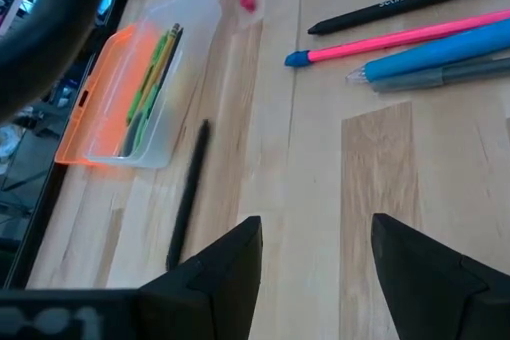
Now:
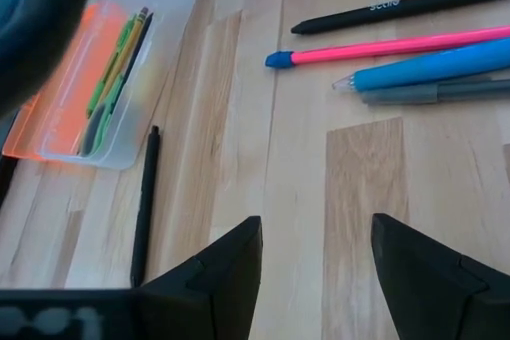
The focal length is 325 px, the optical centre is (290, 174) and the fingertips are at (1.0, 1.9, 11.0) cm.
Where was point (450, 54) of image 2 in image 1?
[453, 39]
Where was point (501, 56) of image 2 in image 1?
[501, 37]
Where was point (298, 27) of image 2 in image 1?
[314, 28]
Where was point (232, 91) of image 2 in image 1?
[255, 90]
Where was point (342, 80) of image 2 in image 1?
[354, 72]
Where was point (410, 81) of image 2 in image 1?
[416, 67]
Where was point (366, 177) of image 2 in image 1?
[378, 158]
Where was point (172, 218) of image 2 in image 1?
[203, 211]
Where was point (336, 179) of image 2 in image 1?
[351, 162]
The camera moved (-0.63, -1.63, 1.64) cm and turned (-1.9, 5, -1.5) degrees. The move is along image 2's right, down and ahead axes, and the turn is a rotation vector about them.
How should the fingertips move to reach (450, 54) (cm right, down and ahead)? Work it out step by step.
Match in image 1: (453, 39)
Lens distortion: small
Without the rotation = (453, 39) rotated by (1.9, -5, 1.5) degrees = (424, 36)
Parallax in x = 424 - 450 = -26 px
Pixels from centre = 424 - 290 = 134 px
Depth = (focal length * move right - pixels from centre * move ahead) / parallax = (325 * (-0.63) - 134 * 1.64) / (-26) = (-204.75 - 219.76) / (-26) = -424.51 / (-26) = 16.3 cm
Right of the camera = (x - centre x) * depth / focal length = (450 - 290) * 16.3 / 325 = 8.0 cm
Down from the camera = (y - centre y) * depth / focal length = (54 - 174) * 16.3 / 325 = -6.0 cm
From the fingertips = (right, down, depth) - fingertips = (8.0, -6.0, 16.3) - (1.0, 1.9, 11.0) = (7.0, -7.9, 5.3) cm
Between the fingers? no
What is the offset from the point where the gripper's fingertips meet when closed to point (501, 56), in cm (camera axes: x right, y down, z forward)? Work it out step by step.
Match in image 1: (501, 37)
Lens distortion: small
Without the rotation = (501, 37) rotated by (1.9, -5, 1.5) degrees = (469, 37)
Parallax in x = 469 - 501 = -32 px
Pixels from centre = 469 - 290 = 179 px
Depth = (focal length * move right - pixels from centre * move ahead) / parallax = (325 * (-0.63) - 179 * 1.64) / (-32) = (-204.75 - 293.56) / (-32) = -498.31 / (-32) = 15.6 cm
Right of the camera ~ 10.3 cm
Down from the camera ~ -5.7 cm
From the fingertips = (right, down, depth) - fingertips = (10.3, -5.7, 15.6) - (1.0, 1.9, 11.0) = (9.3, -7.6, 4.6) cm
Between the fingers? no
